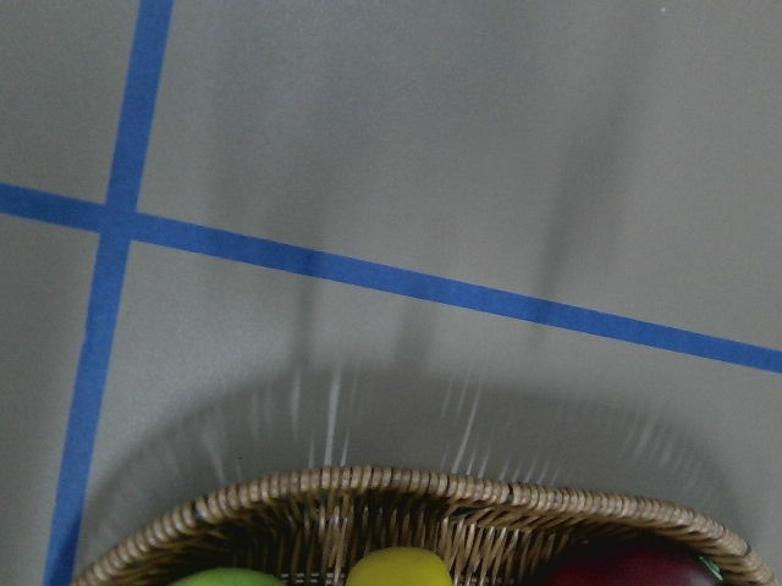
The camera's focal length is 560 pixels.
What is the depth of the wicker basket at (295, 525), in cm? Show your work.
True span ≈ 20.3 cm
Edges: (149, 526), (721, 526)
Span in the image = 721 - 149 = 572 px
Distance from the camera = focal length · true span / span in the image = 560 · 20.3 / 572 = 19.9 cm
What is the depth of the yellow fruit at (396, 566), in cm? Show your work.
True span ≈ 3.1 cm
Edges: (354, 566), (445, 566)
Span in the image = 445 - 354 = 91 px
Distance from the camera = focal length · true span / span in the image = 560 · 3.1 / 91 = 19.1 cm
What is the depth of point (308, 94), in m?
0.19
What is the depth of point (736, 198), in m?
0.23
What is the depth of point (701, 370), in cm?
24.7
